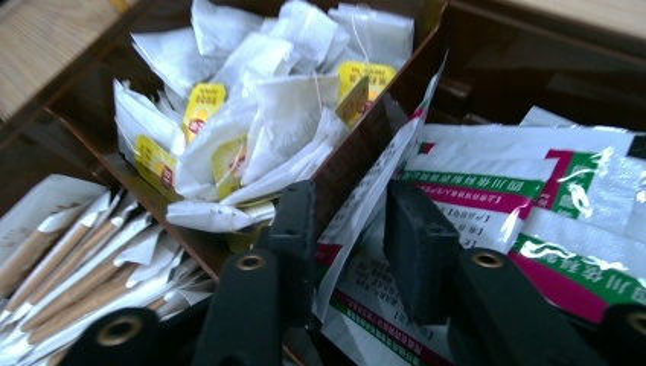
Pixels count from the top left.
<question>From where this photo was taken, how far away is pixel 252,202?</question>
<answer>12.1 cm</answer>
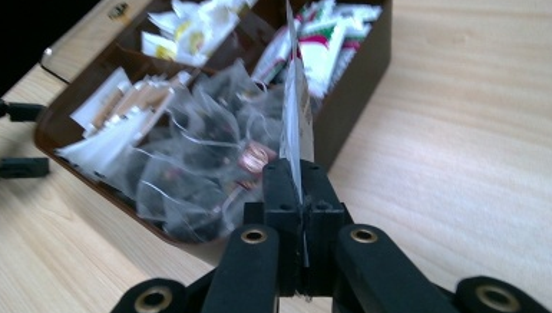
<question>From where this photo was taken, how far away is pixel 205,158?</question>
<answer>20.7 cm</answer>
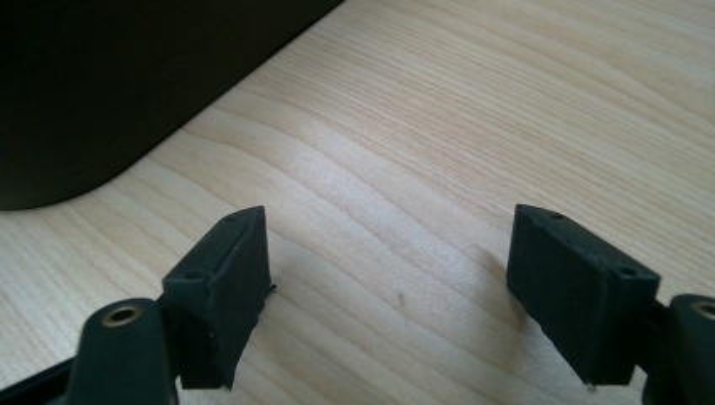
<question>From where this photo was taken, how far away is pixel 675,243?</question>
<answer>11.2 cm</answer>
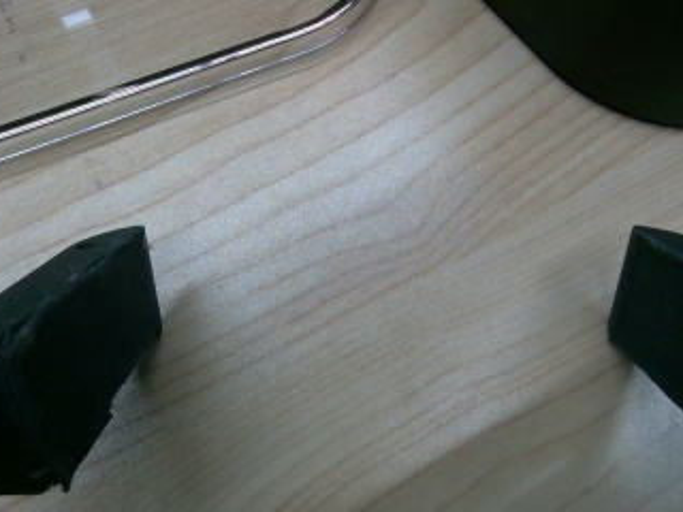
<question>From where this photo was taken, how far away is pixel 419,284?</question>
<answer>10.1 cm</answer>
